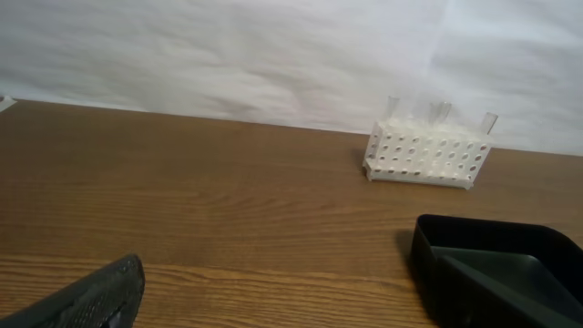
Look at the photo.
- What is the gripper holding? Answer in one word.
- Nothing
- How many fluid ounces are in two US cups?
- Two US cups hold 16 US fluid ounces.
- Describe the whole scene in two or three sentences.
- A brown wooden table stands in front of a plain white backdrop. Towards the right are a white perforated rack with clear tubes standing in it and, nearer the camera, a black open container. Dark gripper fingers show at the bottom corners, and most of the tabletop is bare.
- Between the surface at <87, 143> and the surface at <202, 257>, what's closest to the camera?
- The surface at <202, 257>
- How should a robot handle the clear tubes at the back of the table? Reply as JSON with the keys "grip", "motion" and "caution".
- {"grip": "close gently on the exposed upper part of one tube", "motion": "lift straight up until it is clear of its holder", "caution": "avoid squeezing hard or knocking the neighbouring tubes"}
